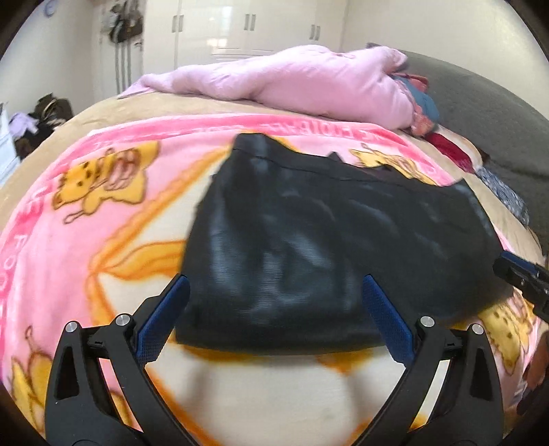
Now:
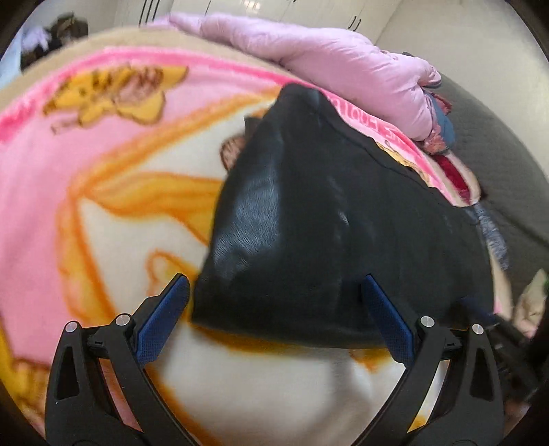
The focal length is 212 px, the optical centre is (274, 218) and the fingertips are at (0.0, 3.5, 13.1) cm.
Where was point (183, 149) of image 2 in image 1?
[165, 219]
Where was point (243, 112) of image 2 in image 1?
[211, 169]
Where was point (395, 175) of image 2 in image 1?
[354, 184]
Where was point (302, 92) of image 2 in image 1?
[245, 143]
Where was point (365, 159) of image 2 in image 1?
[317, 180]
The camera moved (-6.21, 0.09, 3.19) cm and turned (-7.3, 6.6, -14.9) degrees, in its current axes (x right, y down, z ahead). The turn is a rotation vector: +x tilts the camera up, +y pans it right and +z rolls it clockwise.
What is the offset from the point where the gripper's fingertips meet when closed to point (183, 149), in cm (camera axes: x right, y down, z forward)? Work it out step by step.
Match in image 1: (165, 219)
Lens distortion: too large to triangulate
Depth by eye ~ 17.8 cm
Right of the camera ~ -8.5 cm
Down from the camera ~ -6.5 cm
From the fingertips = (right, down, depth) - fingertips = (-8.5, -6.5, 17.8) - (0.0, 3.5, 13.1) = (-8.5, -10.0, 4.7) cm
Between the fingers? no
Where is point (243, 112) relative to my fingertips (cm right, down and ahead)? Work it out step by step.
Match in image 1: (211, 169)
Lens distortion: noticeable, but triangulation still works here
Without the rotation = (211, 169) rotated by (7.3, -6.6, 14.9) degrees = (200, 118)
Shift in x = 200 - 243 = -43 px
Pixels from centre = 200 - 274 = -74 px
Depth = (focal length * move right - pixels from centre * move ahead) / shift = (212 * (-6.21) - (-74) * 3.19) / (-43) = (-1316.52 - (-236.06)) / (-43) = -1080.46 / (-43) = 25.1 cm
Right of the camera ~ -4.1 cm
Down from the camera ~ -14.0 cm
From the fingertips = (right, down, depth) - fingertips = (-4.1, -14.0, 25.1) - (0.0, 3.5, 13.1) = (-4.1, -17.5, 12.0) cm
Between the fingers? no
